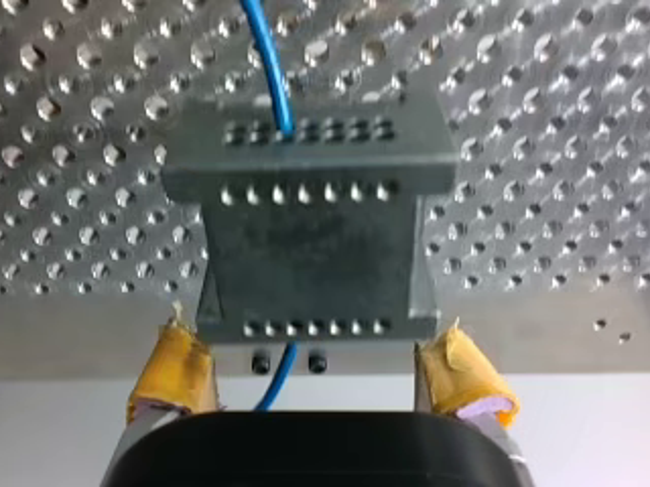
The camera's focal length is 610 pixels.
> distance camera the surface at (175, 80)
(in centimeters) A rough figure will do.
approximately 22 centimeters
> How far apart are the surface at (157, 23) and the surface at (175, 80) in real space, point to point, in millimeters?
approximately 20 millimeters
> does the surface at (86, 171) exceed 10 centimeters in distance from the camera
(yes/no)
yes
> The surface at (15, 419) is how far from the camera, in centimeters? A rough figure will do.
approximately 35 centimeters
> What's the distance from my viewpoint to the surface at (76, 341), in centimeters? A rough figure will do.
approximately 31 centimeters
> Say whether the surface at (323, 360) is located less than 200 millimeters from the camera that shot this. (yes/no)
no
